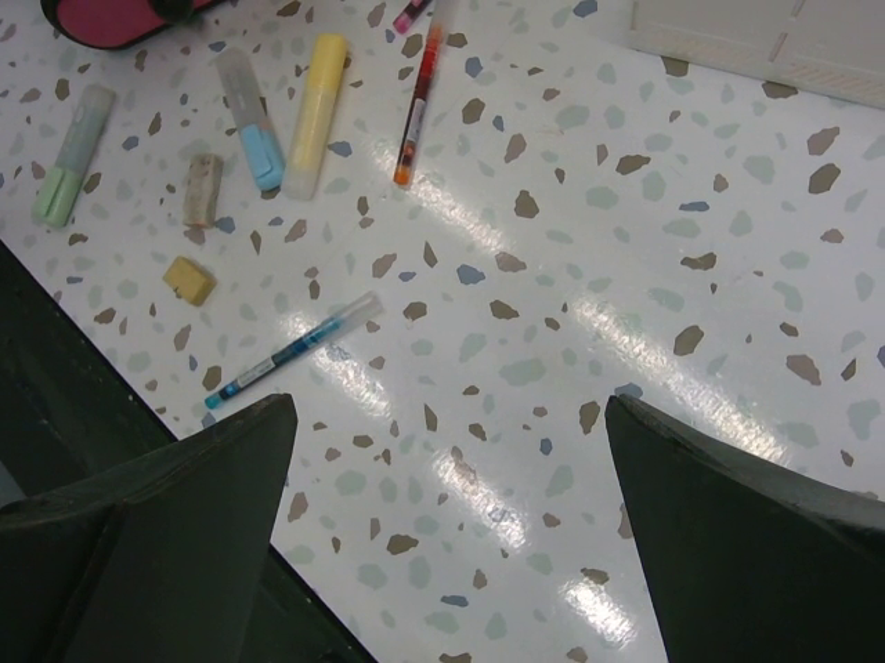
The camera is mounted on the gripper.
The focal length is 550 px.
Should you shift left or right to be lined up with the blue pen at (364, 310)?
Looks like left.

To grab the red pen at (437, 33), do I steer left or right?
Going by the photo, left.

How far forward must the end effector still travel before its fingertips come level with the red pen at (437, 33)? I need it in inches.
That'd be 13 inches.

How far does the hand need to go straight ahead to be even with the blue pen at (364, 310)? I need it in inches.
About 6 inches, forward only.

